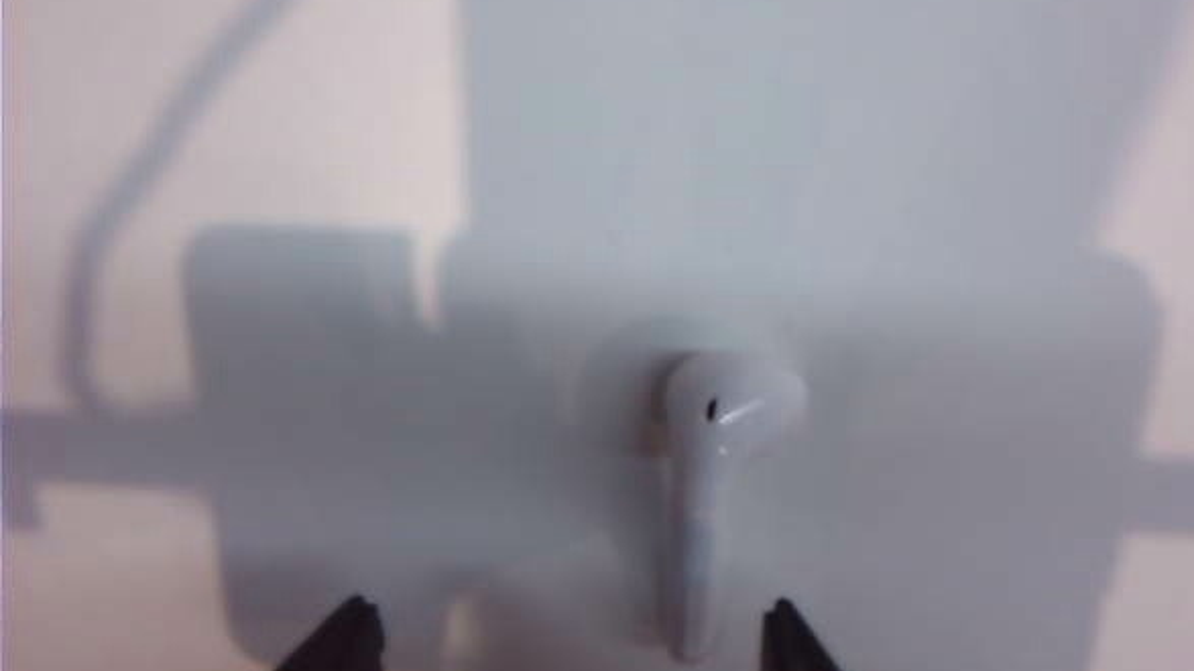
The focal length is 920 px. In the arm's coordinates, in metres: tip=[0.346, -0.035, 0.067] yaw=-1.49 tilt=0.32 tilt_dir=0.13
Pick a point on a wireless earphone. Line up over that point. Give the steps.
Wireless earphone: pixel (702, 484)
Where the gripper would land: (605, 495)
Offset right in the image ≈ 0.013 m
Offset up in the image ≈ 0.003 m
Image right, in the arm's axes = (cos(yaw), sin(yaw)) = (cos(-1.49), sin(-1.49)) = (0.081, -0.997)
Image up, in the arm's axes = (-sin(yaw), cos(yaw)) = (0.997, 0.081)
Move = offset right × image right + offset up × image up = 0.013 × (0.081, -0.997) + 0.003 × (0.997, 0.081) = (0.004, -0.013) m
Goal = tip + move = (0.346, -0.035) + (0.004, -0.013) = (0.350, -0.048) m
Length of the move = √(0.004² + (-0.013)²) = 0.014 m
Lined up to begin with (within 0.02 m)? 0.014 < 0.02, so yes
